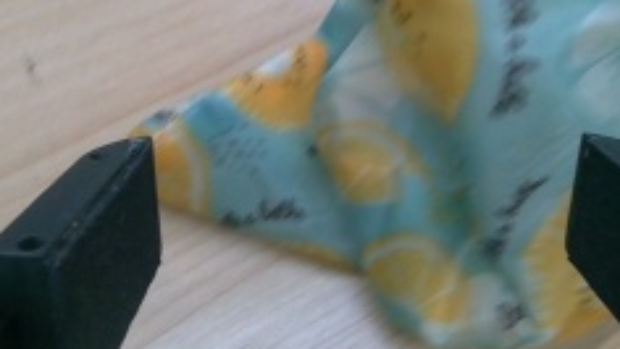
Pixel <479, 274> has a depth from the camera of 14.9 cm.
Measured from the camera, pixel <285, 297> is 16.4 cm away.
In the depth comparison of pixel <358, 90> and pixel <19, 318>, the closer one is pixel <19, 318>.
